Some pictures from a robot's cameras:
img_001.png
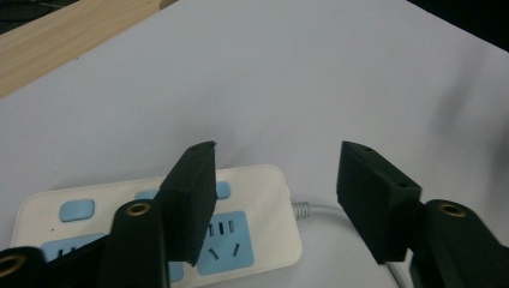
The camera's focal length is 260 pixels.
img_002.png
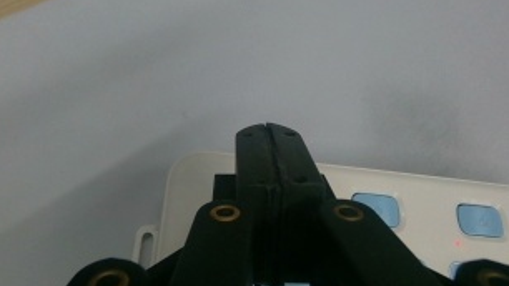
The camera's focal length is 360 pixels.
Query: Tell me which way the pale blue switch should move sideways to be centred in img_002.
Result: left
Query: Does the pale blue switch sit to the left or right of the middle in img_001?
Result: left
